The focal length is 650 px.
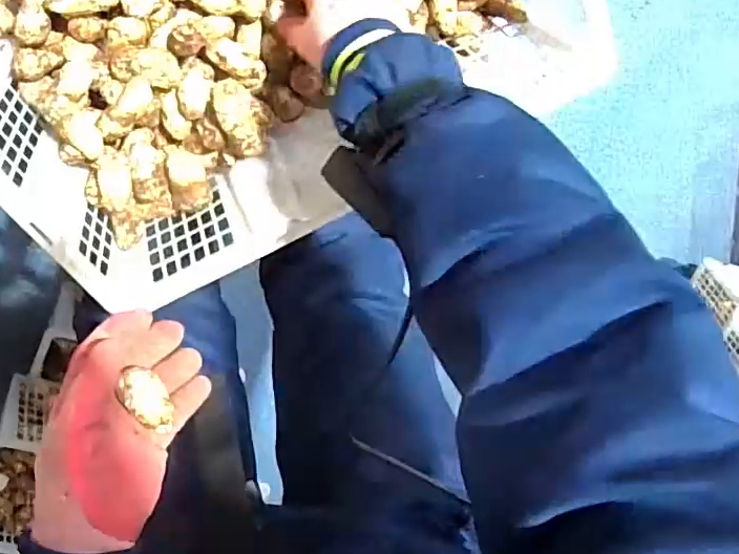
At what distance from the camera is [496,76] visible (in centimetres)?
55.3

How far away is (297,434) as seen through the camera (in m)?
0.600

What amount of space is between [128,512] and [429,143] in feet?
0.866

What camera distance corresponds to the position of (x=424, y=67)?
15.26 inches

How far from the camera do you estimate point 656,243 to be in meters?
1.421

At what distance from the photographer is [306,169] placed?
0.532 meters

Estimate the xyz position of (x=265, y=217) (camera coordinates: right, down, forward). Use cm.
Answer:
(-8.2, -4.8, 51.3)

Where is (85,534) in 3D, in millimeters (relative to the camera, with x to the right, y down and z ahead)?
(-144, 134, 293)

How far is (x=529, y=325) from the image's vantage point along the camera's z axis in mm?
298

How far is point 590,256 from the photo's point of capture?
29.4cm

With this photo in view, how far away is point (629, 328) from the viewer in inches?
10.68

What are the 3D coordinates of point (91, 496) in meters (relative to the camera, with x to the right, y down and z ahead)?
(-0.142, 0.114, 0.300)

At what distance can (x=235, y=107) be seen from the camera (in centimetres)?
50.5
